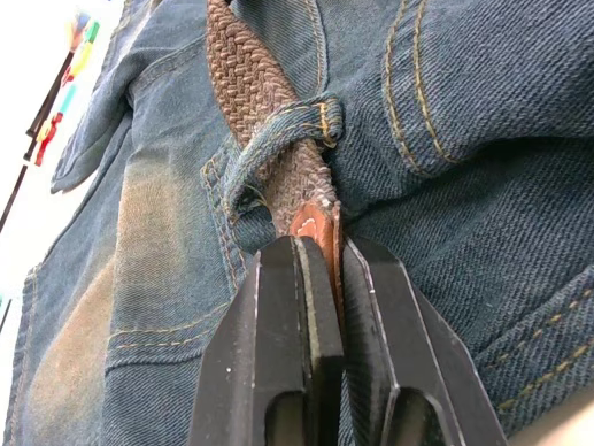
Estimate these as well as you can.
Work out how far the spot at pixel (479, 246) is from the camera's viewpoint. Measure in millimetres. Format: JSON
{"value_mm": 92}
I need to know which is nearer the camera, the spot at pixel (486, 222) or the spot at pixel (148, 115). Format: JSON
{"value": "spot at pixel (486, 222)"}
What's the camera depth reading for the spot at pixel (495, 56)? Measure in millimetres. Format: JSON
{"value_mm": 81}
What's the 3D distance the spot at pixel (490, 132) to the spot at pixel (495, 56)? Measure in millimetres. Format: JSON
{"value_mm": 14}
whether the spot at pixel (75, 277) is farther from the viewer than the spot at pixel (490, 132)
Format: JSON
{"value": true}
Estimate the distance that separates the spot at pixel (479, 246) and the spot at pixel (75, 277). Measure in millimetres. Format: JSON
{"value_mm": 285}
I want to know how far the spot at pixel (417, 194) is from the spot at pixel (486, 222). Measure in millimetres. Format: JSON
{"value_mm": 18}
